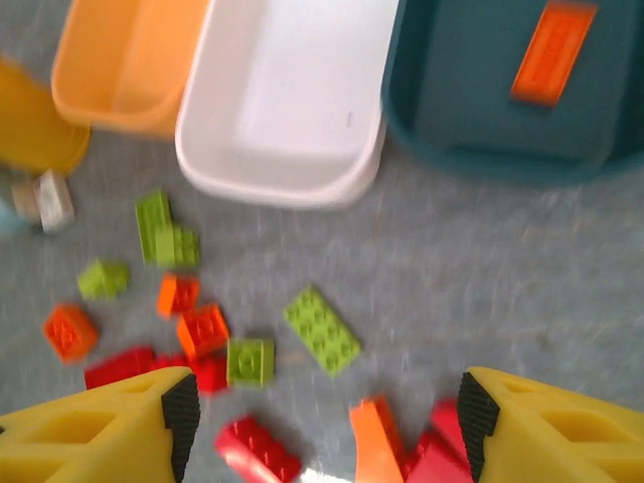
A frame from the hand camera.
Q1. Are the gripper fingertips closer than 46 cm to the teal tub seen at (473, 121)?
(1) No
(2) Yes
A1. 2

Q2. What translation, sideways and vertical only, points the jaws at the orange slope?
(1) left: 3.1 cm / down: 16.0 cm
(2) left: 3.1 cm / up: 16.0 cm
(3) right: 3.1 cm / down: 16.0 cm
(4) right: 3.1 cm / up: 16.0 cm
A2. 3

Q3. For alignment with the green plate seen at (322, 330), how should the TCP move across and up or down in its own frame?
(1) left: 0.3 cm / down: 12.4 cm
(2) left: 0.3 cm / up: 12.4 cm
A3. 1

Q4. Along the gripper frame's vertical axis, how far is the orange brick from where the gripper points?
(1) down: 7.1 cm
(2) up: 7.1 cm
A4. 2

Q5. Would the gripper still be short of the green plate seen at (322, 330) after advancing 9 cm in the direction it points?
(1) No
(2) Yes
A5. 2

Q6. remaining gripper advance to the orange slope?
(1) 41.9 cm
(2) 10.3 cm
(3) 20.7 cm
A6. 2

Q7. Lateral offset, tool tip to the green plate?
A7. Left: 0.3 cm

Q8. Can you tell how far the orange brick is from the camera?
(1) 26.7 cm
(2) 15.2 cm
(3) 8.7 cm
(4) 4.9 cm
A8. 1

